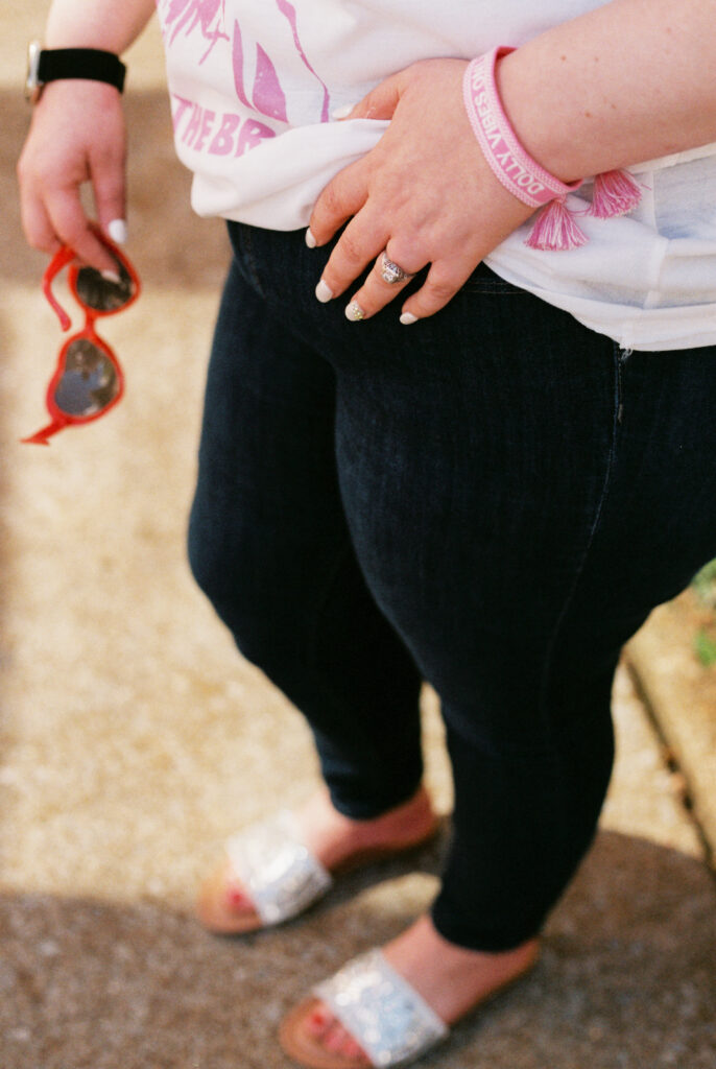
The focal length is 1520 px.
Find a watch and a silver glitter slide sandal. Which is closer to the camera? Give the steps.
Watch: at (70, 68), depth: about 98.3 cm
Silver glitter slide sandal: at (277, 870), depth: about 125.8 cm
Compare the depths: 98.3 < 125.8
Closer: watch
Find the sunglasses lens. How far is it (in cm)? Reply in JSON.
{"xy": [86, 381], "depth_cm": 108.1}
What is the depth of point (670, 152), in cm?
75.5
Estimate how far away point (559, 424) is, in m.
0.814
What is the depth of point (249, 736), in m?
1.417
